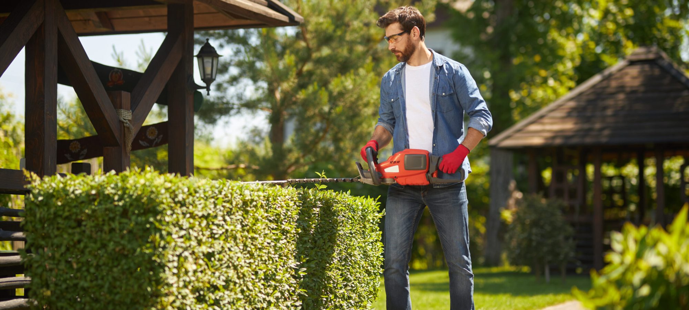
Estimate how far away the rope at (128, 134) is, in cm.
602.0
